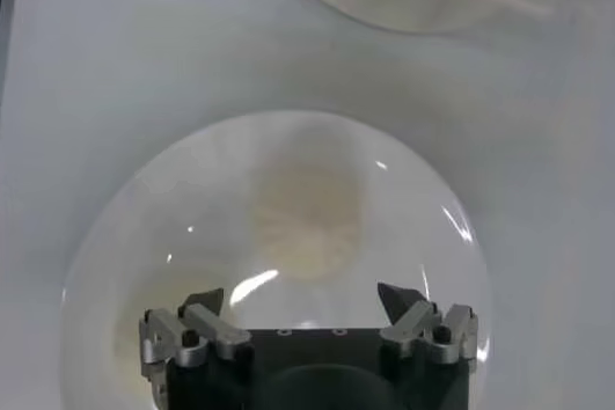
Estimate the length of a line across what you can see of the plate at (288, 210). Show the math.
Physical size ~ 29.2 cm
Edges: (72, 266), (480, 252)
Apparent size = sqrt((480 - 72)**2 + (266 - 252)**2) = 408 px
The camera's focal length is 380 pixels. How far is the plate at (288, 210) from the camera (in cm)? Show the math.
Depth = focal length * physical size / apparent size = 380 * 29.2 / 408 = 27.2 cm
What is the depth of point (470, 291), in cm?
29.9
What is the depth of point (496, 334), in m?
0.328
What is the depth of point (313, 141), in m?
0.273
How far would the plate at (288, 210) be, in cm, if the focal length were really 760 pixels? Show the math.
Depth = focal length * physical size / apparent size = 760 * 29.2 / 408 = 54.4 cm
